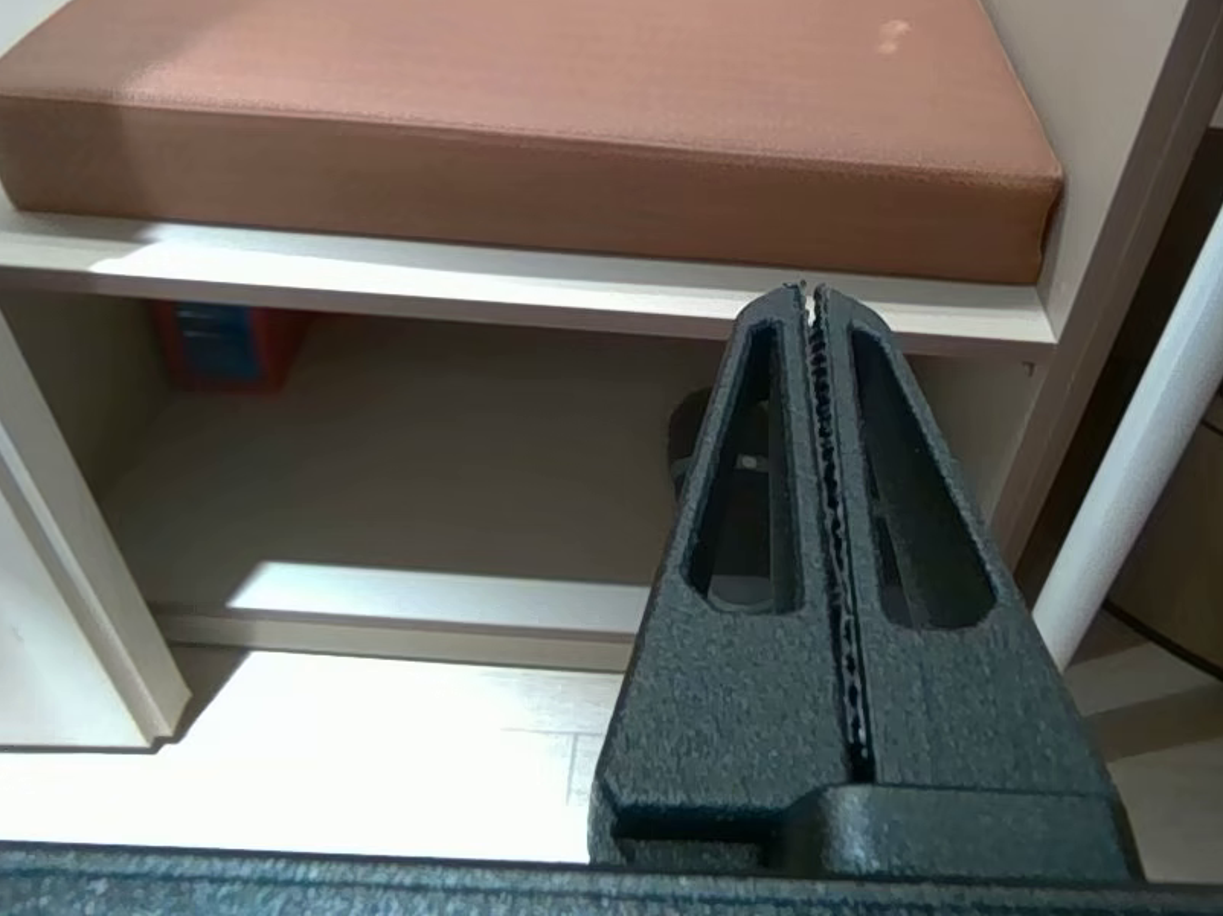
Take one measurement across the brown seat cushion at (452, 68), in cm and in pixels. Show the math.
Physical span ≈ 65.7 cm
Edge pixels: (26, 37), (1031, 112)
Span in the image = √((1031 − 26)² + (112 − 37)²) = 1008 px
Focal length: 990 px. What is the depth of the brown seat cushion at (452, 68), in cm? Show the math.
Distance from the camera = focal length × physical span ÷ span in the image = 990 × 65.7 ÷ 1008 = 64.5 cm
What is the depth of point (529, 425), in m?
1.00
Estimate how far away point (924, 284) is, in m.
0.66
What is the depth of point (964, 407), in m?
0.80
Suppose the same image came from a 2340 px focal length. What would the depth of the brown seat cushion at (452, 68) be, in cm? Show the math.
Distance from the camera = focal length × physical span ÷ span in the image = 2340 × 65.7 ÷ 1008 = 152.5 cm
